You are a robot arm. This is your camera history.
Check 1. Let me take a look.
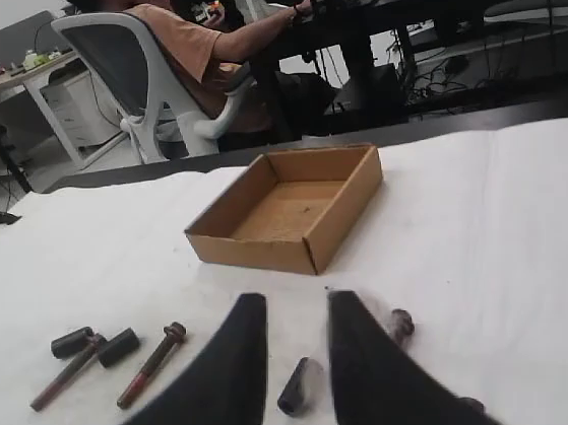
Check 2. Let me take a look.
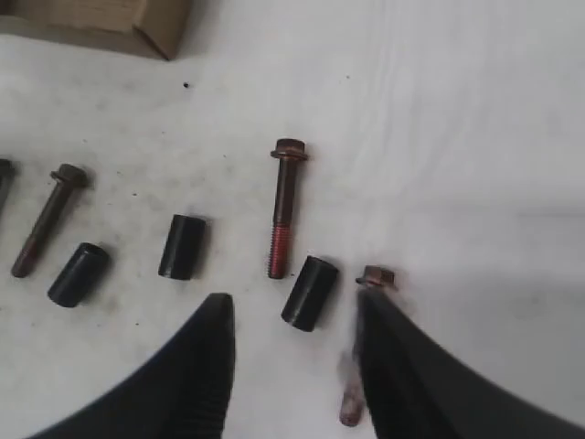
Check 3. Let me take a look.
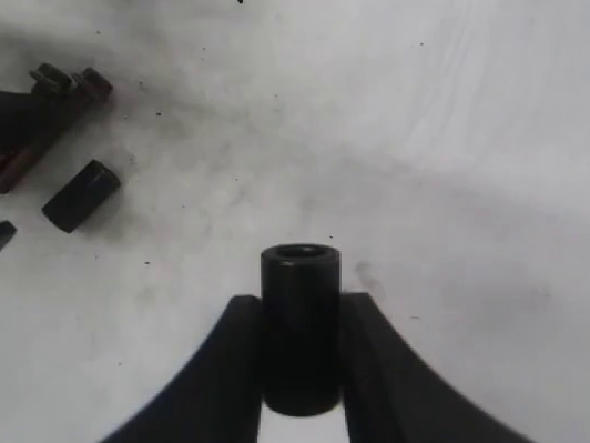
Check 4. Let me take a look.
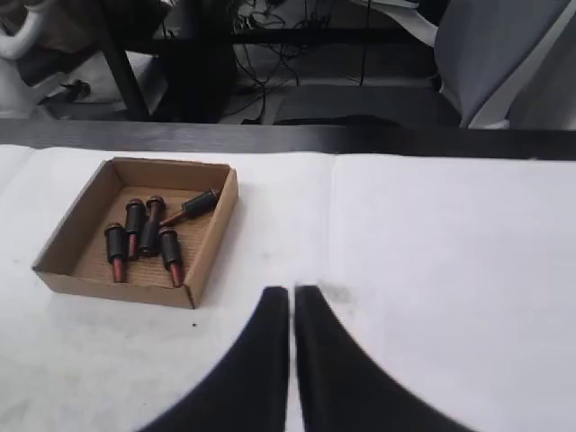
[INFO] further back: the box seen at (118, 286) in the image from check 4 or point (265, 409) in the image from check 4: box seen at (118, 286) in the image from check 4
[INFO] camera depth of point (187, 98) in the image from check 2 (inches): 10.6
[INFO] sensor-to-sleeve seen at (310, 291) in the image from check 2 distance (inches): 8.5
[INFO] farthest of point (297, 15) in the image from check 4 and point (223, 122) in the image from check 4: point (297, 15) in the image from check 4
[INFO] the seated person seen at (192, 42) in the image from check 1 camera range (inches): 60.3
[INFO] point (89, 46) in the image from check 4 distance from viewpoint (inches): 60.9
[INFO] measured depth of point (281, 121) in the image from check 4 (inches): 43.3
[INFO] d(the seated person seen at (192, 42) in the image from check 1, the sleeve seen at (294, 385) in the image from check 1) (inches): 55.2
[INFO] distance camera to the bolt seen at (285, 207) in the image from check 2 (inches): 9.2
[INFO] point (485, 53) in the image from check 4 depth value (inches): 30.5
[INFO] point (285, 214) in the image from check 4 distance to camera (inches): 18.9
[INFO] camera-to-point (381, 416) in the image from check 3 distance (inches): 3.1
